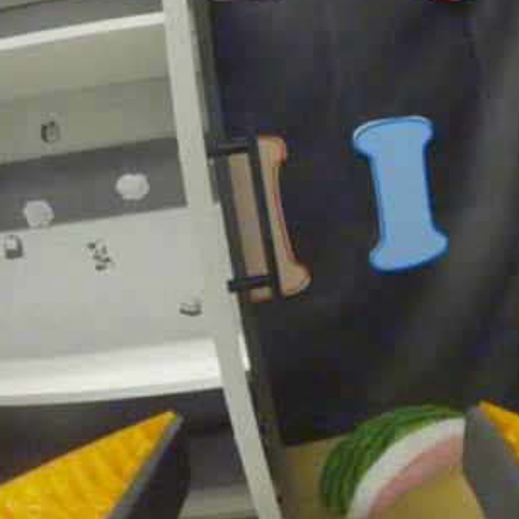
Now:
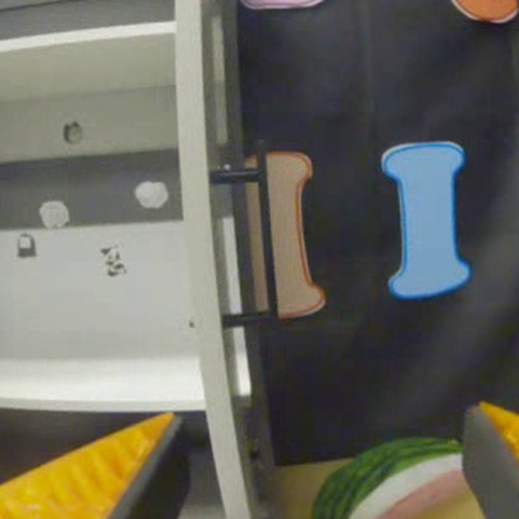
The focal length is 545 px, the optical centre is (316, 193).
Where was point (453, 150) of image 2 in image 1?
[421, 124]
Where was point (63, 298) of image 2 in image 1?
[54, 296]
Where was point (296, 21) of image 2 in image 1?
[261, 9]
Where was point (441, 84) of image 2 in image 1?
[405, 62]
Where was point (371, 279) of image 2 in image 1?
[352, 255]
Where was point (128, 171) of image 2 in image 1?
[108, 164]
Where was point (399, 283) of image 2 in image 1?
[379, 256]
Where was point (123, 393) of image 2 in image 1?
[125, 381]
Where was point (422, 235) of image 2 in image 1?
[398, 208]
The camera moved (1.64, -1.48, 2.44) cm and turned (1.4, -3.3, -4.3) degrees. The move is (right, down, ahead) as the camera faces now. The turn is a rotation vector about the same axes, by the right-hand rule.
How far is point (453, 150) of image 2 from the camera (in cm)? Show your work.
Match in image 1: (421, 124)
Lens distortion: too large to triangulate
Depth: about 101.5 cm
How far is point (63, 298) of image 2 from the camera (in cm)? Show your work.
Match in image 1: (54, 296)
Lens distortion: too large to triangulate
Depth: about 82.2 cm
